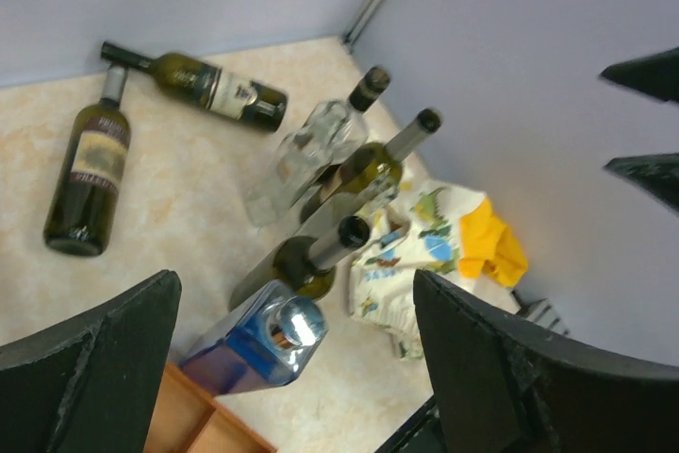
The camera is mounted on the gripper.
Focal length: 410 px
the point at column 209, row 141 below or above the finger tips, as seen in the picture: above
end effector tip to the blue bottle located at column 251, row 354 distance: 18.2 centimetres
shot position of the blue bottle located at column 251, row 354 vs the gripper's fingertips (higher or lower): lower
